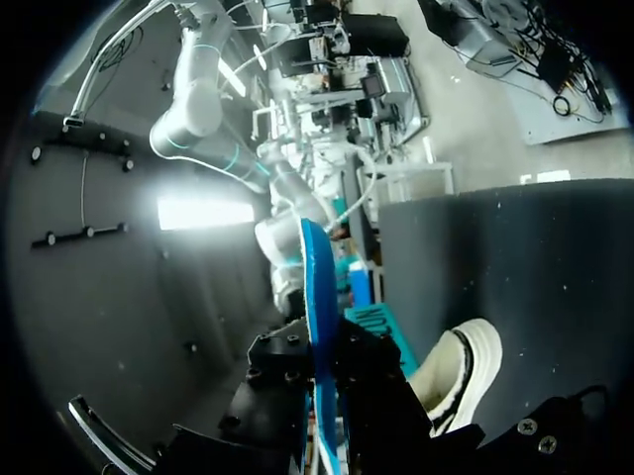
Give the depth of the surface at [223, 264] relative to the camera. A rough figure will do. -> 3.51 m.
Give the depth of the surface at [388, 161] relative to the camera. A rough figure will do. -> 2.65 m.
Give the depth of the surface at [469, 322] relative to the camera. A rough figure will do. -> 0.18 m.
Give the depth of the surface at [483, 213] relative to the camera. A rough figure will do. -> 0.17 m.
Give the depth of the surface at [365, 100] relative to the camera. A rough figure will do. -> 1.84 m.
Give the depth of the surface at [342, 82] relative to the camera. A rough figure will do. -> 2.73 m.
